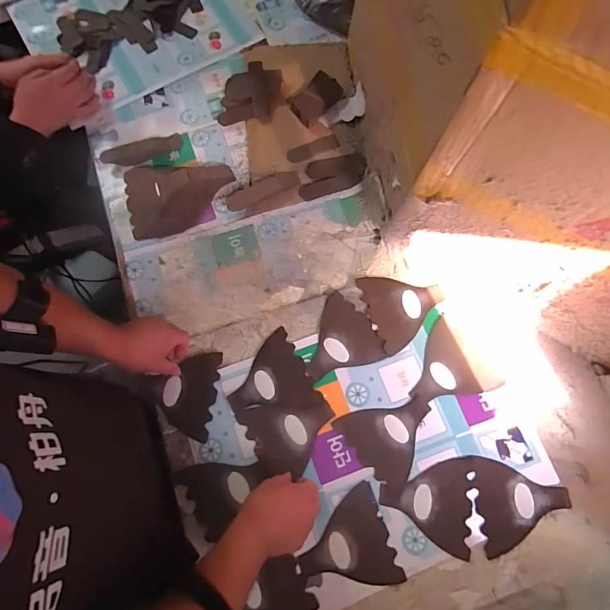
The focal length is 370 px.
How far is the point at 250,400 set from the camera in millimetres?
617

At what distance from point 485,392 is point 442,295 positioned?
171mm

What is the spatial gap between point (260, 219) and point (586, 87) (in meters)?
0.501

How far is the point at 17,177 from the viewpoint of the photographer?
74.2cm

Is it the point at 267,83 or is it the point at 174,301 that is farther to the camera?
the point at 267,83

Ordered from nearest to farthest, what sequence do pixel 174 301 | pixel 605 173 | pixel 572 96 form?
pixel 572 96
pixel 605 173
pixel 174 301

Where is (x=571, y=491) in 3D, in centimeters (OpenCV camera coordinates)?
(40.8, 28.5, 58.9)

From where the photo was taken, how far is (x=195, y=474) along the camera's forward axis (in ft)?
1.934

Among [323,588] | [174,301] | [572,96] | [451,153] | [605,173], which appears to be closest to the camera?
[572,96]

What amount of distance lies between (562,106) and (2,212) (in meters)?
0.981

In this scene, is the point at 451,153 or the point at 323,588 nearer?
the point at 451,153

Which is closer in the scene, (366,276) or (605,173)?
(605,173)

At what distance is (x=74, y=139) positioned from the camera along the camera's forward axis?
0.759 m

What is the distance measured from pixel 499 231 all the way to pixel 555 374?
285 mm

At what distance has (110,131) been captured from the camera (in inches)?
29.92

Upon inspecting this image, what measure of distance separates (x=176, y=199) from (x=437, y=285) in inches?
19.50

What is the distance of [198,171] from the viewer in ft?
2.249

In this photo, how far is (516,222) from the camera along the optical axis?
488 mm

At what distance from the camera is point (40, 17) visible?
812 millimetres

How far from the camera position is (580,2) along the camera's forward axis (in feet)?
0.908

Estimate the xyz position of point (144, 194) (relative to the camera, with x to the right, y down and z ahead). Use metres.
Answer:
(-0.304, -0.210, 0.700)

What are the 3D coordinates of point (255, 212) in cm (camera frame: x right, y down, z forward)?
(-9.4, -17.5, 70.4)

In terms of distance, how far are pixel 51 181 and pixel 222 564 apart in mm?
795
